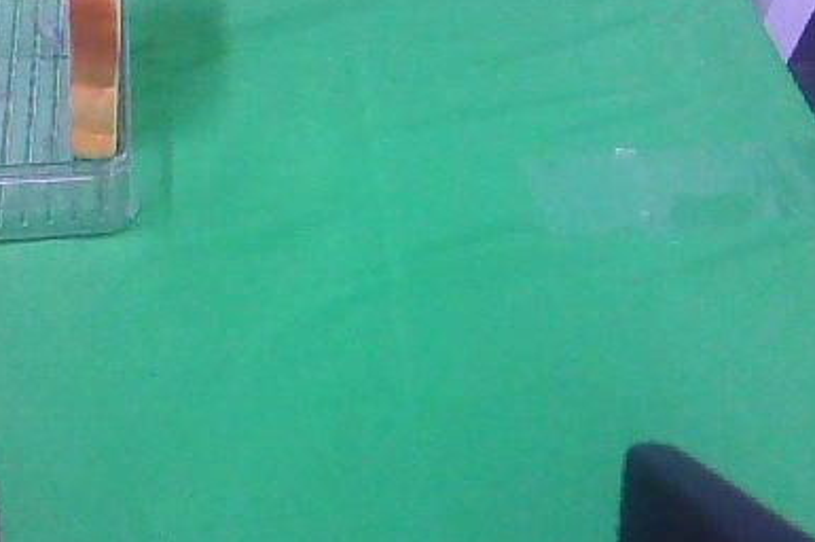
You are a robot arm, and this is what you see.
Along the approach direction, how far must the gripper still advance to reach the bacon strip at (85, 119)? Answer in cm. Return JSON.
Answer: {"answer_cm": 35}
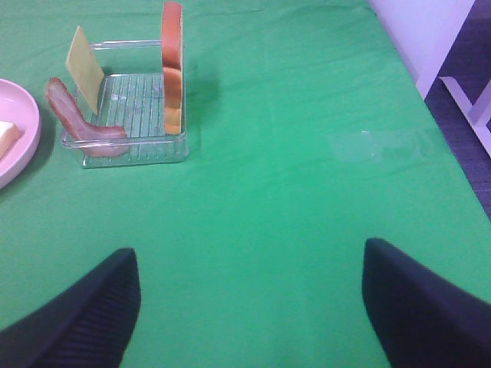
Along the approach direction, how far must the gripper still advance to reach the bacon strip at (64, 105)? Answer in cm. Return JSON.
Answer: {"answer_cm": 32}
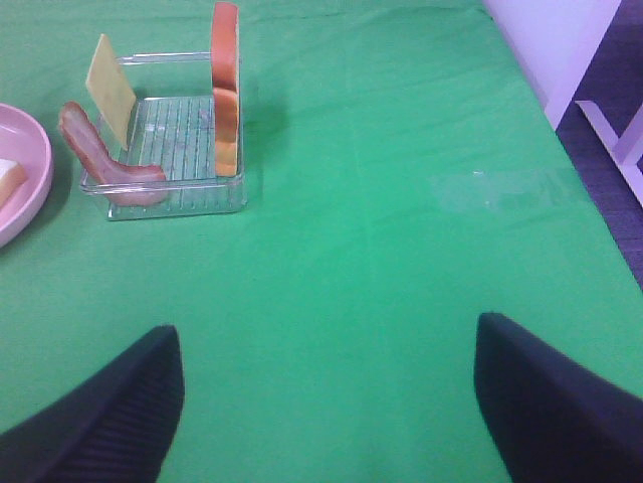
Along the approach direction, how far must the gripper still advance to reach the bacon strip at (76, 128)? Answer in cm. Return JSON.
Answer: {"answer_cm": 32}
